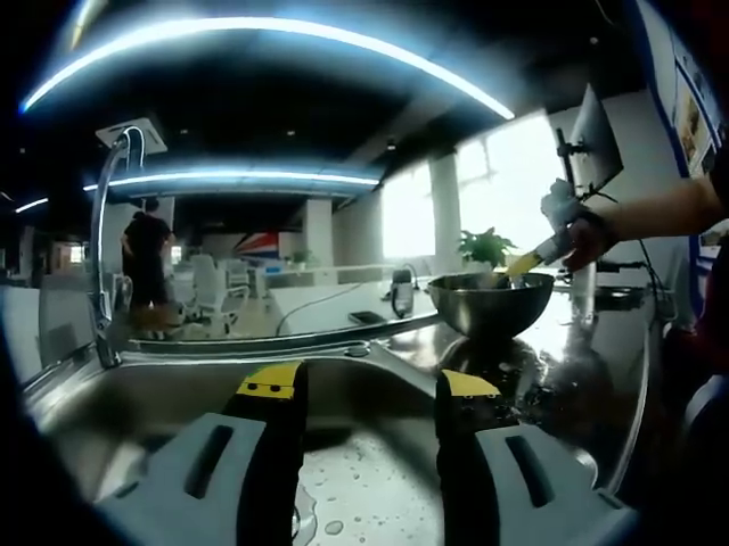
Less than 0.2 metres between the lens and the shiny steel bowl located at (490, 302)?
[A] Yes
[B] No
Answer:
B
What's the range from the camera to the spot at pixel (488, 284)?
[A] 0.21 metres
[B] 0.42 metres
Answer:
B
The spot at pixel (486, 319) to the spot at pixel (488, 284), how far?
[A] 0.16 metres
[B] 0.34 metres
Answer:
A
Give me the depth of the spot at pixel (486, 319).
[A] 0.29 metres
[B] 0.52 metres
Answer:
A
